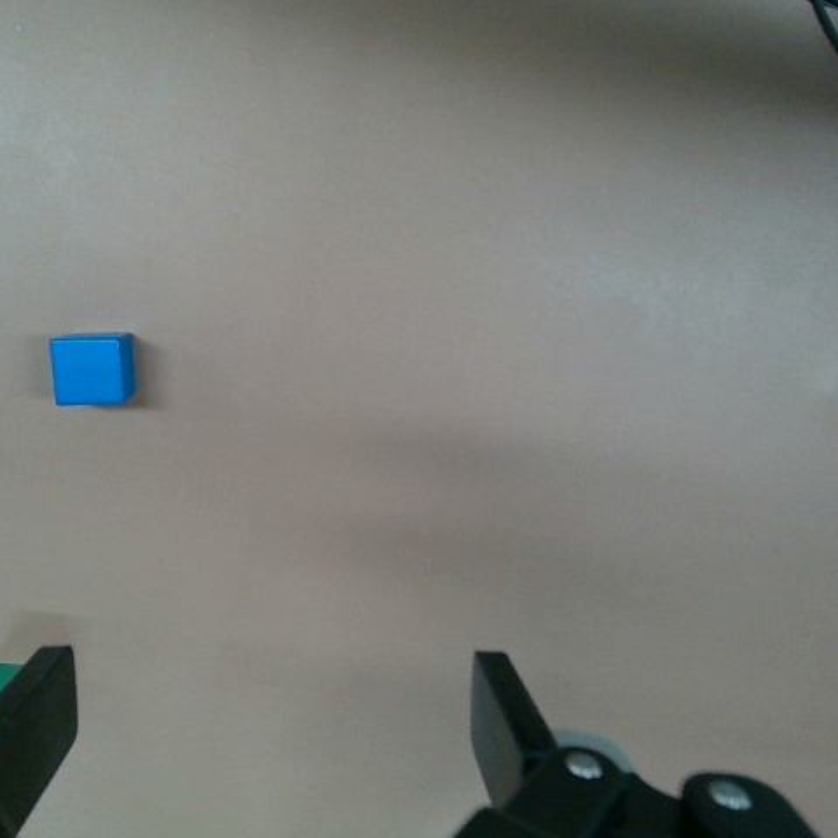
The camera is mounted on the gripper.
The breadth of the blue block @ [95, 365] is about 6 cm.
